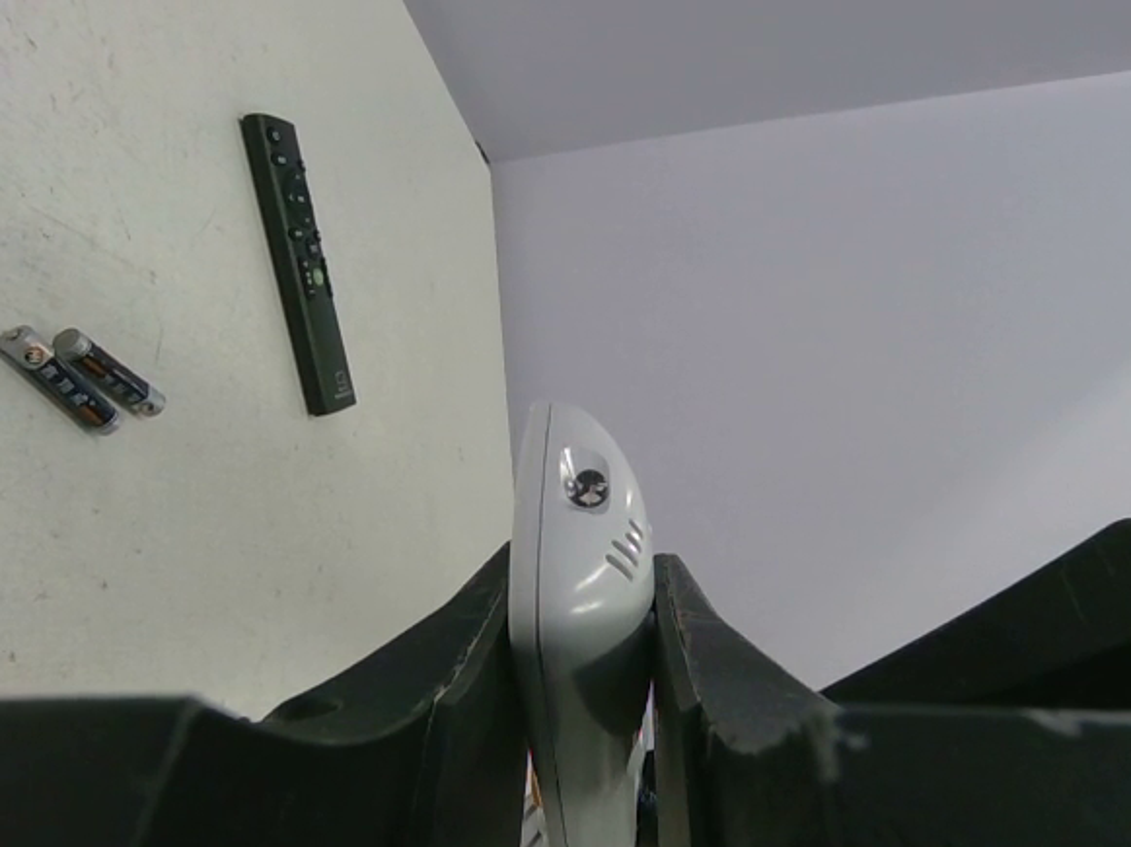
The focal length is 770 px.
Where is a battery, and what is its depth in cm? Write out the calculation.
Position in the image: (80, 351)
Opposite edges: (57, 335), (160, 411)
Size in the image = √((160 − 57)² + (411 − 335)²) = 128 px
Actual size ≈ 4.2 cm
Depth = focal length × actual size / size in the image = 770 × 4.2 / 128 = 25.3 cm
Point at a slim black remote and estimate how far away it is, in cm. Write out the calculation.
Position in the image: (279, 170)
Opposite edges: (265, 116), (334, 410)
Size in the image = √((334 − 265)² + (410 − 116)²) = 302 px
Actual size ≈ 14.8 cm
Depth = focal length × actual size / size in the image = 770 × 14.8 / 302 = 37.7 cm
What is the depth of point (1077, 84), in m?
0.87
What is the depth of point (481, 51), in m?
0.76
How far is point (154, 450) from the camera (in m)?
0.28
